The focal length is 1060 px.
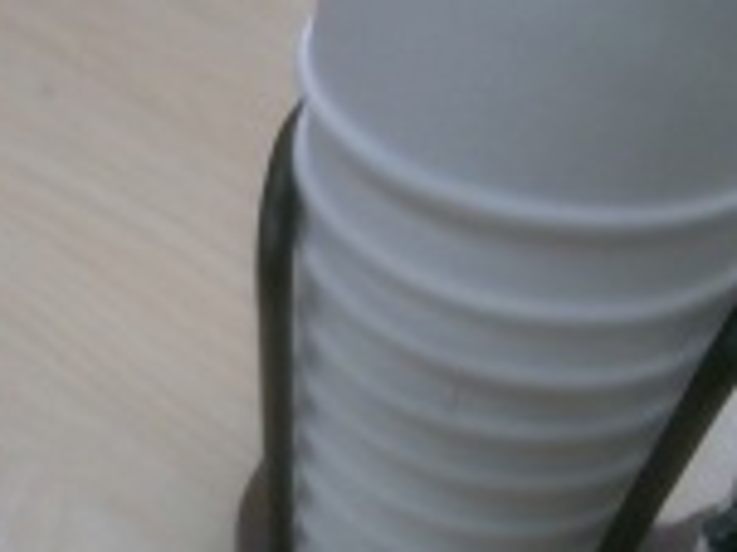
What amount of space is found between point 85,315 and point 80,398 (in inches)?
1.54

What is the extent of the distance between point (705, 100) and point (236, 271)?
0.24m

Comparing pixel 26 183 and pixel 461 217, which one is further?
pixel 26 183

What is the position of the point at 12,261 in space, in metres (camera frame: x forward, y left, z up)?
(0.369, 0.128, 0.005)

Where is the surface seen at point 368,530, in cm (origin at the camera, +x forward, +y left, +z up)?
(21.8, 0.0, -5.3)

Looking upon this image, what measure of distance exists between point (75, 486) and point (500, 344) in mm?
169

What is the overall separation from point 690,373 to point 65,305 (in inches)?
9.12

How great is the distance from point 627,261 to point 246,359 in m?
0.20

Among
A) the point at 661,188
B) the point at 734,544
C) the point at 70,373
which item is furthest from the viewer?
the point at 70,373

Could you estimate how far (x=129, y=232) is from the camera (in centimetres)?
38.7

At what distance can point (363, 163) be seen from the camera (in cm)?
17.1

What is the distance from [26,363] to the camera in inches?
13.03

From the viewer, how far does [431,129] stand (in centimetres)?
16.1

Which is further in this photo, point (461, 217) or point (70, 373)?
point (70, 373)

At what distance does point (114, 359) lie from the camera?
1.105 ft

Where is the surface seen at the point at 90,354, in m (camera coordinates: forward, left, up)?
(0.337, 0.091, -0.025)

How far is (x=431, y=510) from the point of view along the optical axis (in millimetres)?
205

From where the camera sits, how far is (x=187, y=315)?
1.167 feet

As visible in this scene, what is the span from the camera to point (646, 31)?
0.14m

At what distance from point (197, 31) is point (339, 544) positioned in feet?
1.10

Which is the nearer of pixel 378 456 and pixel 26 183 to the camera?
pixel 378 456

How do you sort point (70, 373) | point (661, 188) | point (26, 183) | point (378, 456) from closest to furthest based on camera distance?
1. point (661, 188)
2. point (378, 456)
3. point (70, 373)
4. point (26, 183)

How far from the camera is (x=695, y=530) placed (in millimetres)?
289
